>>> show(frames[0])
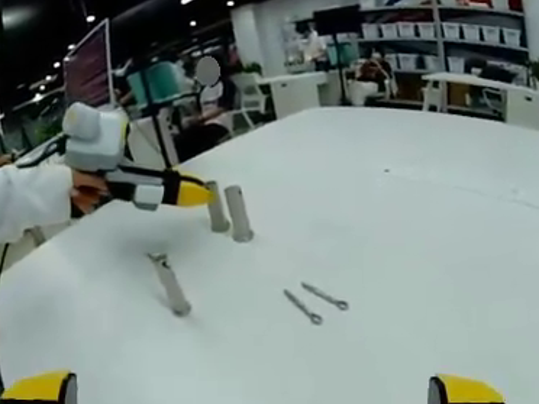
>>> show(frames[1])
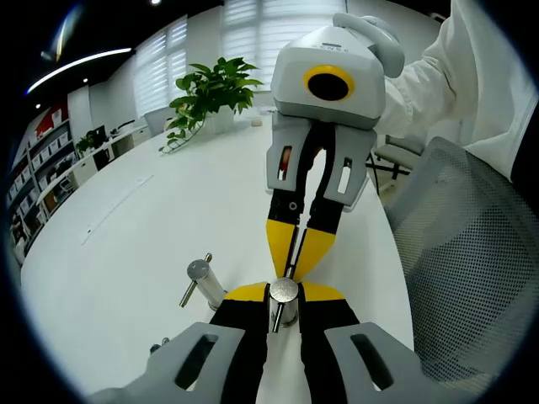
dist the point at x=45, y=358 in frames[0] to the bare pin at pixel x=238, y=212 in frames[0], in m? 0.269 m
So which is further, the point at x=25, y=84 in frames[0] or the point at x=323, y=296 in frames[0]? The point at x=25, y=84 in frames[0]
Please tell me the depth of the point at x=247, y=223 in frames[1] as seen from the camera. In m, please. 0.256 m
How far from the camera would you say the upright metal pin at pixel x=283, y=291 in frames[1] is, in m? 0.112 m
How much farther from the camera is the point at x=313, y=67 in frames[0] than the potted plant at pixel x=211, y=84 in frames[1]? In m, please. 3.841 m
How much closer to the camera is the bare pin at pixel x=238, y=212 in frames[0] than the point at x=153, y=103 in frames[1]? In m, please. 1.985 m
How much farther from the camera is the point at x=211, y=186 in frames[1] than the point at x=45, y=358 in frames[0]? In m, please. 0.127 m
